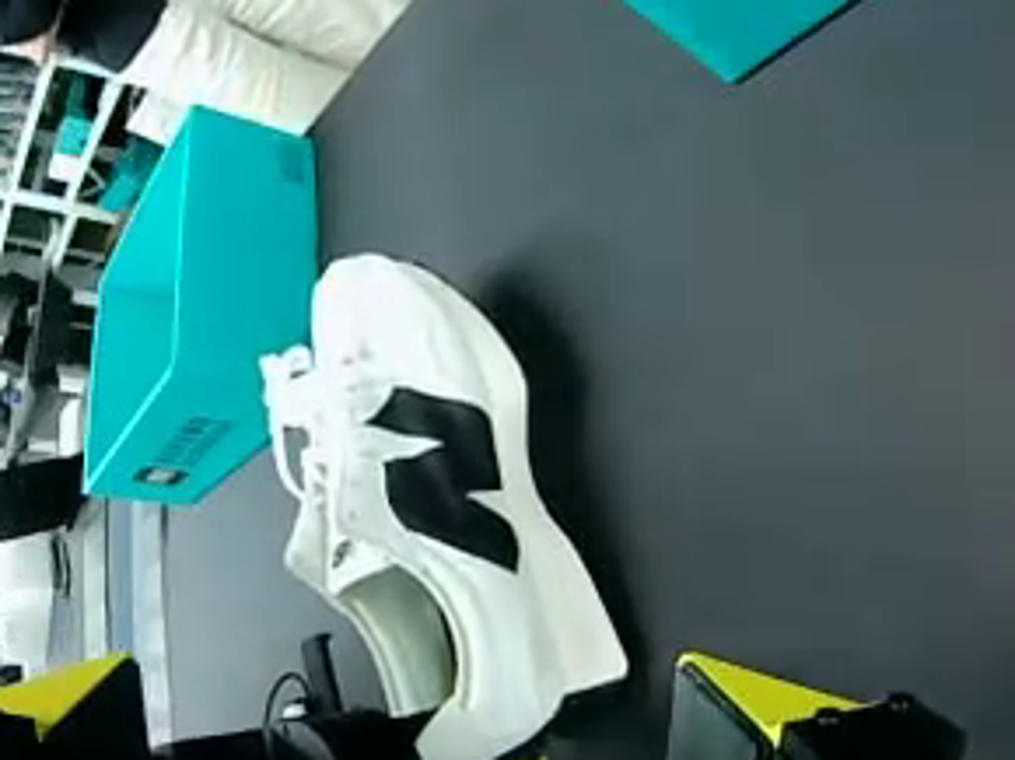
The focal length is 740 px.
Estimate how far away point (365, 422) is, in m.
0.356
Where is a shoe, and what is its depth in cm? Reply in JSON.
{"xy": [432, 537], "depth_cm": 31.9}
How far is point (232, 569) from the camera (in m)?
0.759
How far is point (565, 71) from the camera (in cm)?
43.8
